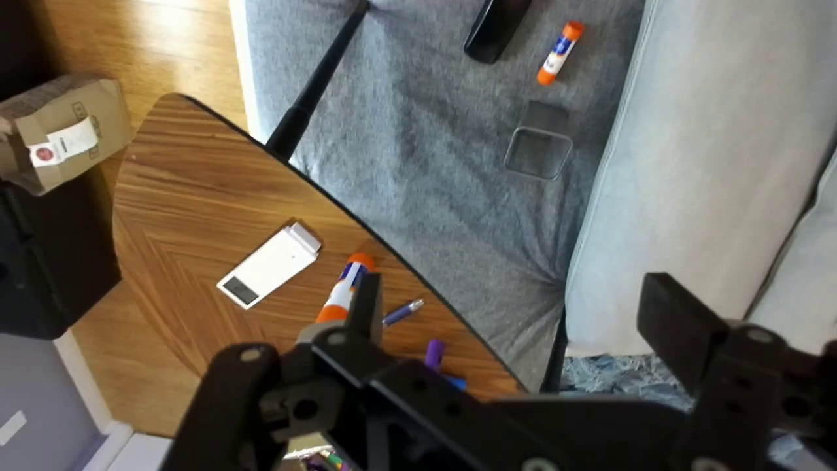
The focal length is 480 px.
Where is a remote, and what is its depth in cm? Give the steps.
Pixel: (269, 265)
Opposite edges: (256, 250), (284, 282)
Span in pixels = √((284 - 256)² + (282 - 250)²) = 43 px
Physical span ≈ 4.5 cm
Depth = focal length · physical span / span in pixels = 480 · 4.5 / 43 = 50.2 cm
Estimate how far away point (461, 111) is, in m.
0.876
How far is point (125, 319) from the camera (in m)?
2.005
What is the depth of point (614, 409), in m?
0.094
